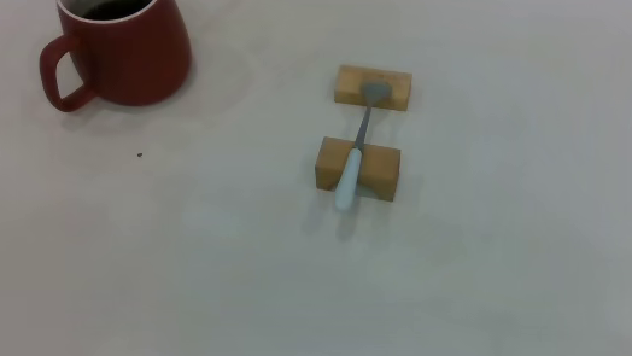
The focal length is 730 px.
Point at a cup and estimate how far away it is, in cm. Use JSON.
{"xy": [121, 47], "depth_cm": 54.7}
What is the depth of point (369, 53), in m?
0.635
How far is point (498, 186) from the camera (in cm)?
57.2
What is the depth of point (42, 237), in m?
0.536
